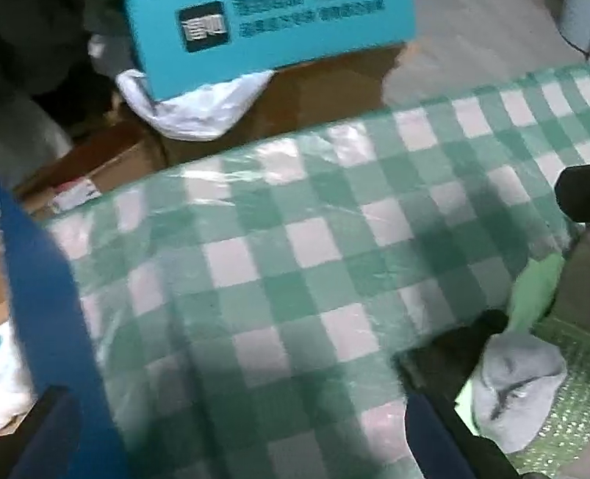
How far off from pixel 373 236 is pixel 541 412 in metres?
0.168

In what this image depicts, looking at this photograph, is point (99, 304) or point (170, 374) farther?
point (99, 304)

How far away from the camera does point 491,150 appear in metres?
0.363

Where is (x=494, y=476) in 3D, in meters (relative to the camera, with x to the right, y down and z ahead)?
(0.039, 0.044, 0.071)

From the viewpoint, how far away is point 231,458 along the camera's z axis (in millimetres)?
227

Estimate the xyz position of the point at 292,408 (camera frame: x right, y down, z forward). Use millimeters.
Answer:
(0, 98, 249)

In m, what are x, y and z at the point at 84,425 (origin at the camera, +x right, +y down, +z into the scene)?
(-0.103, 0.092, 0.192)

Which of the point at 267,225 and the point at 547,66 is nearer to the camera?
the point at 267,225

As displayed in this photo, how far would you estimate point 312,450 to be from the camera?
0.772 ft

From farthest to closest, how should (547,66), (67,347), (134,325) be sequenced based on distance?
(547,66)
(134,325)
(67,347)

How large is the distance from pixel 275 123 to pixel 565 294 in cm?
43.0

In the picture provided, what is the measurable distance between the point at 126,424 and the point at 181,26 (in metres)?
0.389

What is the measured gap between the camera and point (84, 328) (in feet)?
0.913

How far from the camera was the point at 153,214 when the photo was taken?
0.310 metres

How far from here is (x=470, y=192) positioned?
13.53 inches

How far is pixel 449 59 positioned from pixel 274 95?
0.689 meters

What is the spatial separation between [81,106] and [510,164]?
2.414 ft

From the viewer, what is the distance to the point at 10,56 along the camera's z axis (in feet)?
1.419

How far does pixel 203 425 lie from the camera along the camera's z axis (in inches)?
9.35

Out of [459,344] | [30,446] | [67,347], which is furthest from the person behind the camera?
[459,344]

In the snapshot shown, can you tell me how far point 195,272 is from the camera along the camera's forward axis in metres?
0.290

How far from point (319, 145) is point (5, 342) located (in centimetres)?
26.6
